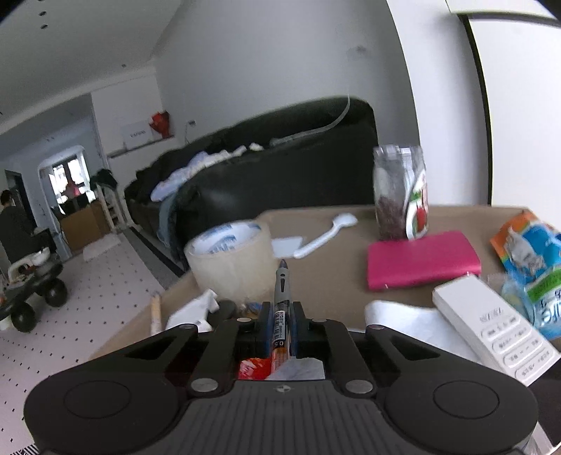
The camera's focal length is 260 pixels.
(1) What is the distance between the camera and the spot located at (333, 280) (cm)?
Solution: 24.9
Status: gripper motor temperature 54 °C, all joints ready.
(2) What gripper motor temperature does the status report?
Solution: 54 °C
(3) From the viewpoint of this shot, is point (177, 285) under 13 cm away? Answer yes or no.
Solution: no
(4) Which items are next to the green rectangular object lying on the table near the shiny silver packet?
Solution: The rectangular object near the silver packet is pink, not green.
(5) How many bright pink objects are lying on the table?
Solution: There is one bright pink object on the table.
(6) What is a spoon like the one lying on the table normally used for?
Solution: Eating or stirring food
